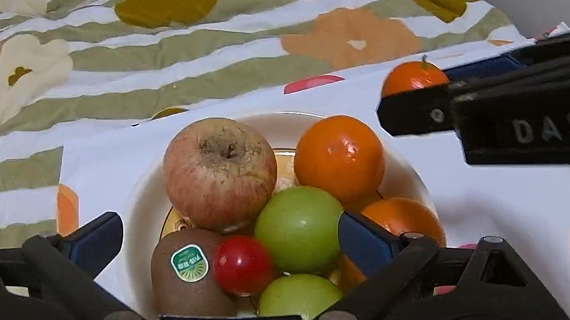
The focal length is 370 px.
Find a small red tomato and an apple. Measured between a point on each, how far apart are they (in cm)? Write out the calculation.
Small red tomato: pixel (242, 265), depth ≈ 17.1 cm
Apple: pixel (219, 173), depth ≈ 19.8 cm
Offset in the image plane ≈ 4.4 cm
Depth offset = 19.8 - 17.1 = 2.7 cm
Total distance = sqrt(offset in the image plane^2 + depth offset^2) = sqrt(4.4^2 + 2.7^2) = 5.2 cm
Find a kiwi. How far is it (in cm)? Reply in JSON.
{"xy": [188, 276], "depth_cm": 18.1}
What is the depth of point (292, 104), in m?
0.33
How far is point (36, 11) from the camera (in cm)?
93.7
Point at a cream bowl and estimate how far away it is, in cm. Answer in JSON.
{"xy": [139, 215], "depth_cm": 22.5}
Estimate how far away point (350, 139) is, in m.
0.22
